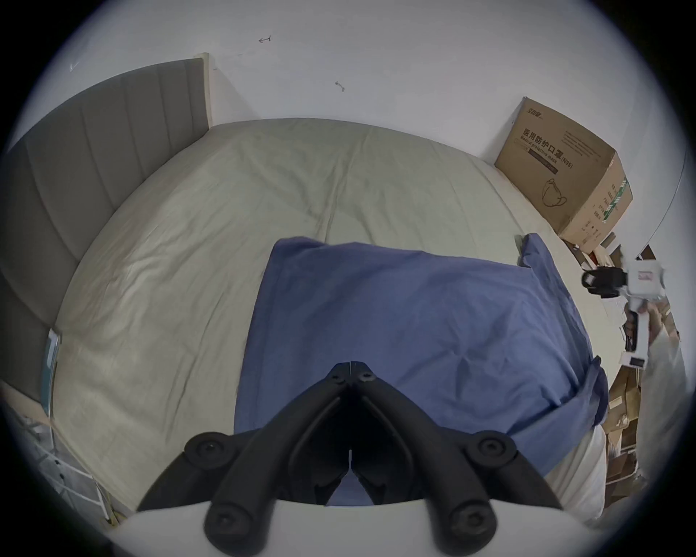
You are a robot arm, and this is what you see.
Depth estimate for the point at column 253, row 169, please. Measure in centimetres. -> 37.5 cm
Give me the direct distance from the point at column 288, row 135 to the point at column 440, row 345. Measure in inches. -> 26.9 in
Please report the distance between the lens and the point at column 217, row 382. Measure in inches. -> 6.0 in
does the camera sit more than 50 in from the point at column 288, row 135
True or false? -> False
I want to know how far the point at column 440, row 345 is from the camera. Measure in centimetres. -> 20.6 cm
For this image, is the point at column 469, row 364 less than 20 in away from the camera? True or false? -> True
